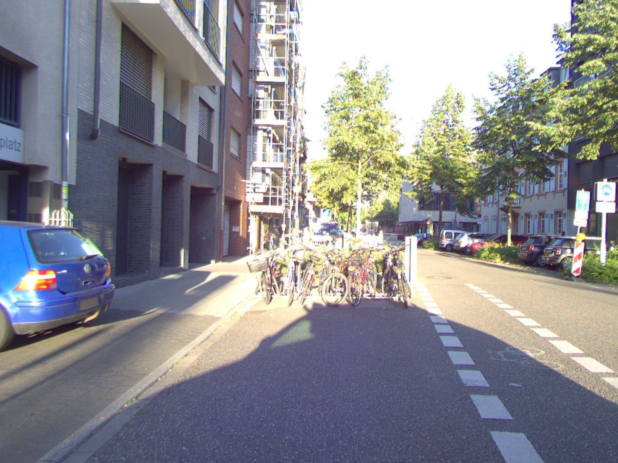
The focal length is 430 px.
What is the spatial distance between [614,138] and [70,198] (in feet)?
58.3

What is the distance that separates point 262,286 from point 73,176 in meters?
3.90

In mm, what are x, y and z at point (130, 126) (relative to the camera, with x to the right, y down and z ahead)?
(-4026, -2285, 9926)

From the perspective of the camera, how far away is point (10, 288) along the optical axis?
4.81 metres

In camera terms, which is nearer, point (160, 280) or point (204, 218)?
point (160, 280)

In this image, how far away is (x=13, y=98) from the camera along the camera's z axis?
6.86m

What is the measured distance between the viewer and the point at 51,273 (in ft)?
16.4

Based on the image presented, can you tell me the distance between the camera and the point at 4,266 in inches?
192

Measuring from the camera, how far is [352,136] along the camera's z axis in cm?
1341

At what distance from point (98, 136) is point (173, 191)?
4.82m

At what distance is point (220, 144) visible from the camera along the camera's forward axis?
1670 centimetres

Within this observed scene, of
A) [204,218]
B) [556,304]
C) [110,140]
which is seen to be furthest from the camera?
[204,218]

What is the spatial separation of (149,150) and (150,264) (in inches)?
108

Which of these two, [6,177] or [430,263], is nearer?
[6,177]

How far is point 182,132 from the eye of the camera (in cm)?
1343

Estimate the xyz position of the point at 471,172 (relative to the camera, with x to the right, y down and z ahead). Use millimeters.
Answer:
(14893, -5223, 38756)

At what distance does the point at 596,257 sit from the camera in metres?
15.0

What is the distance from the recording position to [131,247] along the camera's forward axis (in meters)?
11.2

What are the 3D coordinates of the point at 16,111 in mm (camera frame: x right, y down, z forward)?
(-4566, -1817, 6945)

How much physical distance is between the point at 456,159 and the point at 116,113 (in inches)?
1447

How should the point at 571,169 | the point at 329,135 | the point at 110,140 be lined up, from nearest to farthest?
the point at 110,140
the point at 329,135
the point at 571,169

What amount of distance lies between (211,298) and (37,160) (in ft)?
12.3

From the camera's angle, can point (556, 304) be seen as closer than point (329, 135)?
Yes
